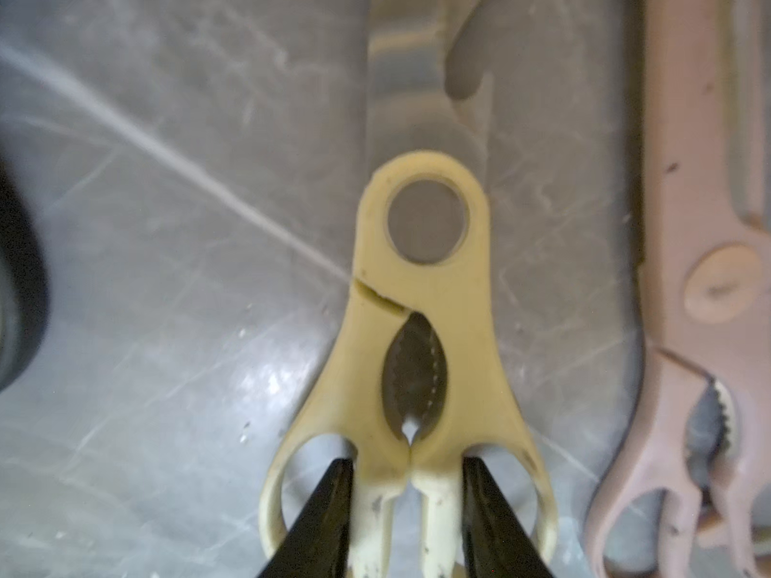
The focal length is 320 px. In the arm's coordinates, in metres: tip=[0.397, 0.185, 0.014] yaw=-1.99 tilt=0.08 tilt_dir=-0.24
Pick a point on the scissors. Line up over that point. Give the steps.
Scissors: at (710, 268)
Where the gripper would land: (399, 475)
Offset right in the image: about 0.070 m
Offset up in the image: about 0.060 m
Image right, in the arm's axes = (cos(yaw), sin(yaw)) = (cos(-1.99), sin(-1.99)) = (-0.407, -0.913)
Image up, in the arm's axes = (-sin(yaw), cos(yaw)) = (0.913, -0.407)
Move = offset right * image right + offset up * image up = 0.070 * (-0.407, -0.913) + 0.060 * (0.913, -0.407) = (0.026, -0.088) m
New position = tip + move = (0.397, 0.185) + (0.026, -0.088) = (0.423, 0.097) m
Distance to move = sqrt(0.026^2 + (-0.088)^2) = 0.092 m
Lined up before the move (within 0.02 m)? 0.092 >= 0.02, so no
